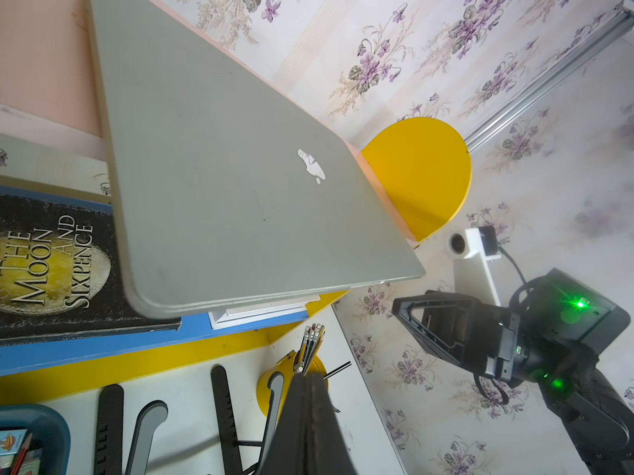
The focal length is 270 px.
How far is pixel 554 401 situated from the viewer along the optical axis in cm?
28.8

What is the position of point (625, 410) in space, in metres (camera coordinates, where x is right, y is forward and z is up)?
(0.295, 0.268, -0.155)

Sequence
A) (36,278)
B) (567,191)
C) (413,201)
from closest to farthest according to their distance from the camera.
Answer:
1. (36,278)
2. (413,201)
3. (567,191)

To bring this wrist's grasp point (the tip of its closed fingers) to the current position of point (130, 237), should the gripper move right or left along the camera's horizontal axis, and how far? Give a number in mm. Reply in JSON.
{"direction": "left", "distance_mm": 54}

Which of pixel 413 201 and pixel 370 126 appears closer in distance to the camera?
pixel 413 201

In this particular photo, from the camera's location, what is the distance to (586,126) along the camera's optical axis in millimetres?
648

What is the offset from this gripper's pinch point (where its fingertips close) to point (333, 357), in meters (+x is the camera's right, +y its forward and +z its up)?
(0.049, 0.668, -0.270)

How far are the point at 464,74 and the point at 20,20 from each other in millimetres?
669

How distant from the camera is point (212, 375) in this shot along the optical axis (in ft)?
1.61

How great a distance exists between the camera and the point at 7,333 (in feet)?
0.74

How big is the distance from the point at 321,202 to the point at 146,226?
0.13m

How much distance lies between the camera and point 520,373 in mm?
280

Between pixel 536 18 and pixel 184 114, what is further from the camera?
pixel 536 18

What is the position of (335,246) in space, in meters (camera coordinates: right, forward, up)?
(0.012, 0.181, -0.006)

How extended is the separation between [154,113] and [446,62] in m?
0.58

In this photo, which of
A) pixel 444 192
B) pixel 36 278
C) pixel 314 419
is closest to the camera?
pixel 314 419

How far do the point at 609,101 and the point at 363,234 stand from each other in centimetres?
79.3

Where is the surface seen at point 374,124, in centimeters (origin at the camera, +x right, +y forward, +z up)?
(12.1, 57.3, 22.6)

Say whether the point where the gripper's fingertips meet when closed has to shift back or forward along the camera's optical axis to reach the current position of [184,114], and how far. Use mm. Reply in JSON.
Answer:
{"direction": "forward", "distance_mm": 40}

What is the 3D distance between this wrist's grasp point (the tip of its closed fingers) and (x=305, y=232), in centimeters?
8.4

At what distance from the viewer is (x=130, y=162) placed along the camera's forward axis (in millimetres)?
96

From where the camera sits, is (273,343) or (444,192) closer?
(444,192)

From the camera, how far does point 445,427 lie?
762 millimetres

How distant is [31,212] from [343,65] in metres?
0.45

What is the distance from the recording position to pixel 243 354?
56.6cm

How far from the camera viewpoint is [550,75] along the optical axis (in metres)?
0.67

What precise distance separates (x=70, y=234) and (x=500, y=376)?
473mm
